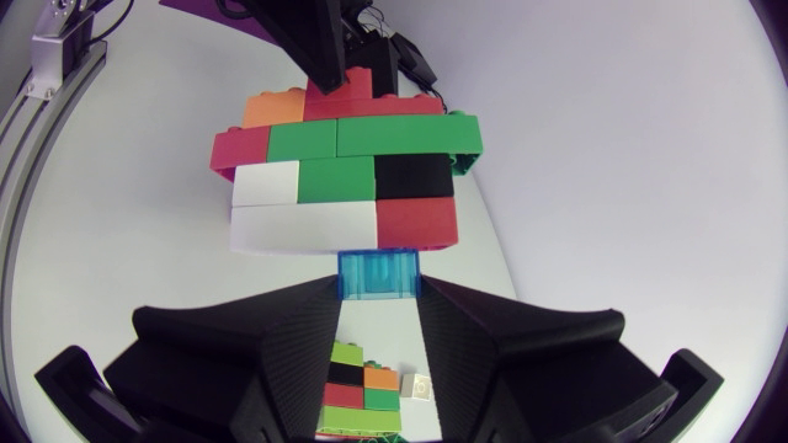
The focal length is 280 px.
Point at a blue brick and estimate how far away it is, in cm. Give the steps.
Position in the image: (381, 271)
Opposite edges: (337, 275), (419, 275)
Apparent size = 419 − 337 = 82 px
True size ≈ 3.1 cm
Depth = focal length × true size / apparent size = 280 × 3.1 / 82 = 10.6 cm
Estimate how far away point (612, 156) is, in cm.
49.4
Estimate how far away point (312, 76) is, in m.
0.102
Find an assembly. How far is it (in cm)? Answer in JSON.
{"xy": [345, 172], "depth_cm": 11.1}
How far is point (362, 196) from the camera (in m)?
0.109
